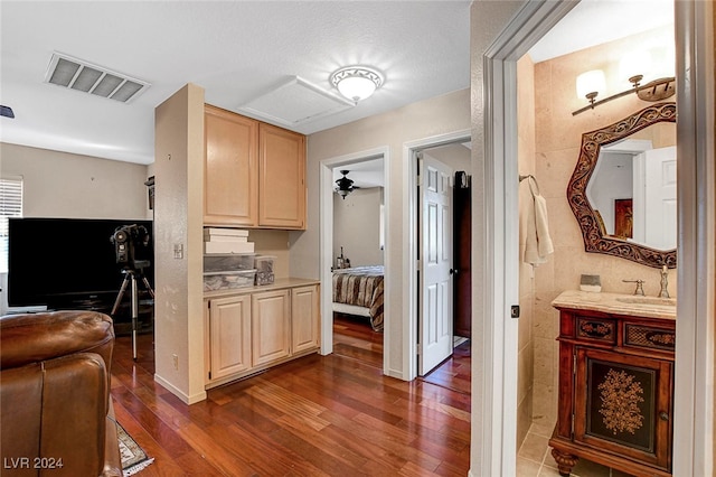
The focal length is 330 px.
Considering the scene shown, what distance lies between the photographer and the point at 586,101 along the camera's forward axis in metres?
2.10

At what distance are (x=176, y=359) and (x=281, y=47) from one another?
97.4 inches

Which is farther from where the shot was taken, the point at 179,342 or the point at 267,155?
the point at 267,155

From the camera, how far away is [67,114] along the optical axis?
319 cm

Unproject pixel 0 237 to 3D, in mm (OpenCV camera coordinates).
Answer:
(-4292, -7, 3994)

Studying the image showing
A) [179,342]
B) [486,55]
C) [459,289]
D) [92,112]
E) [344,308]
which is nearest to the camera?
[486,55]

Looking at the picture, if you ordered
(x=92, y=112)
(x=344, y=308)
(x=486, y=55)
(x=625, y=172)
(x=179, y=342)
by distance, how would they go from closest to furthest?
(x=486, y=55) → (x=625, y=172) → (x=179, y=342) → (x=92, y=112) → (x=344, y=308)

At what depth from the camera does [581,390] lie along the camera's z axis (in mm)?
1739

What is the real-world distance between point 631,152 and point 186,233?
3026 mm

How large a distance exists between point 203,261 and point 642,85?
10.6 feet

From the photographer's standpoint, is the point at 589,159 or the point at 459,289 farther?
the point at 459,289

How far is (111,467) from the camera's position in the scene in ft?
3.42

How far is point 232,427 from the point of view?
225 centimetres

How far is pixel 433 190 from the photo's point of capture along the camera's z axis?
10.8ft

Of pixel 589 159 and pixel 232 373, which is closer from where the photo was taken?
pixel 589 159

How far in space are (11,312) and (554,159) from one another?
19.3ft

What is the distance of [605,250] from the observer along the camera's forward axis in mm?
2029

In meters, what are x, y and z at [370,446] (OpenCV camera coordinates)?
(0.08, 1.27, 2.03)

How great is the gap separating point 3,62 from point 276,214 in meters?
2.19

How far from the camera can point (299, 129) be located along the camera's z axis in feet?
11.8

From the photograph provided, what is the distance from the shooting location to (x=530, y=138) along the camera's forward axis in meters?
2.16

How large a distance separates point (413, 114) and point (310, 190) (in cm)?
144

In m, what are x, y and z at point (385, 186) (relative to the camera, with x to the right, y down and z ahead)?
(0.26, -0.49, 3.15)
